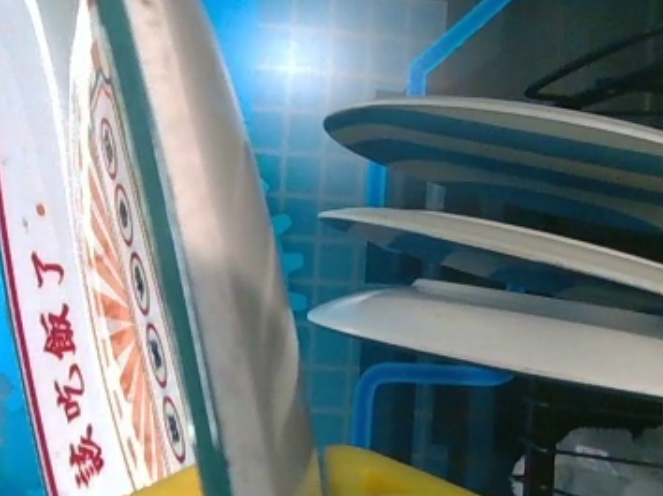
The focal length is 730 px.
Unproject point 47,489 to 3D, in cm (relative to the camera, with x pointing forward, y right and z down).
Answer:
(20.9, -8.2, 7.0)

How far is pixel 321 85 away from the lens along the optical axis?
2.127 ft

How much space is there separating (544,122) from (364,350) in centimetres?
43.5

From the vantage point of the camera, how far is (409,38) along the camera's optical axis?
66.2cm

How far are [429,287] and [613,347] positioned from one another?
7.3 cm

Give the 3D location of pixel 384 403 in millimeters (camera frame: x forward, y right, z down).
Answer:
(660, 47, 138)

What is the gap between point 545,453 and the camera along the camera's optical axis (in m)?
0.436

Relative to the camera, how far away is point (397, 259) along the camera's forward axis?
0.658 meters

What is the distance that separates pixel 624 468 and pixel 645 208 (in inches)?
12.18

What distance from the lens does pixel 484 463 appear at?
675 millimetres

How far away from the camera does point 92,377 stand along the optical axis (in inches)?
7.78

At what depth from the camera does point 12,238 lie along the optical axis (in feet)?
0.691

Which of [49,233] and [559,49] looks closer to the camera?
[49,233]

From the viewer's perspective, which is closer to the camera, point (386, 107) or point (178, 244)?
point (178, 244)

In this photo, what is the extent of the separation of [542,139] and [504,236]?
0.062 metres

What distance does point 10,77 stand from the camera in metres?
0.181

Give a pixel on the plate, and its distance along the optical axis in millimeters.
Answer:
(143, 143), 52 millimeters

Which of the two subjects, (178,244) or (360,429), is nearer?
(178,244)
